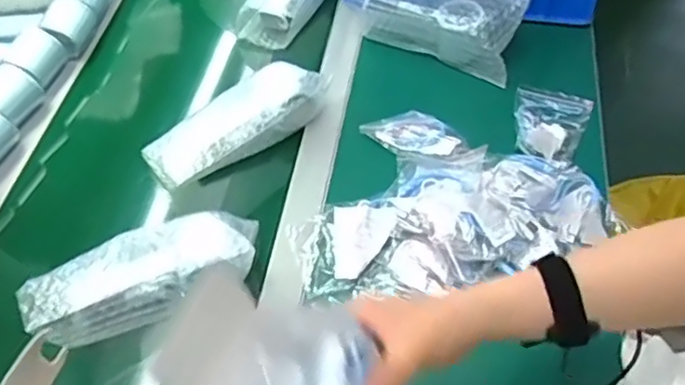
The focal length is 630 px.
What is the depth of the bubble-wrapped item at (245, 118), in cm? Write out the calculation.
Endpoints: (156, 177), (325, 76)
Physical size ≈ 21.6 cm
Size in the image = √((325 − 156)² + (177 − 76)²) = 197 px
Depth = focal length × physical size ÷ size in the image = 630 × 21.6 ÷ 197 = 69.1 cm
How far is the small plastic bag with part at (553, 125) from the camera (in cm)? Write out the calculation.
Endpoints: (514, 112), (586, 127)
Physical size ≈ 8.4 cm
Size in the image = √((586 − 514)² + (127 − 112)²) = 74 px
Depth = focal length × physical size ÷ size in the image = 630 × 8.4 ÷ 74 = 71.5 cm
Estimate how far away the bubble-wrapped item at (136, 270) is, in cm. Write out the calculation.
Endpoints: (30, 334), (254, 220)
Physical size ≈ 23.2 cm
Size in the image = √((254 − 30)² + (334 − 220)²) = 251 px
Depth = focal length × physical size ÷ size in the image = 630 × 23.2 ÷ 251 = 58.2 cm
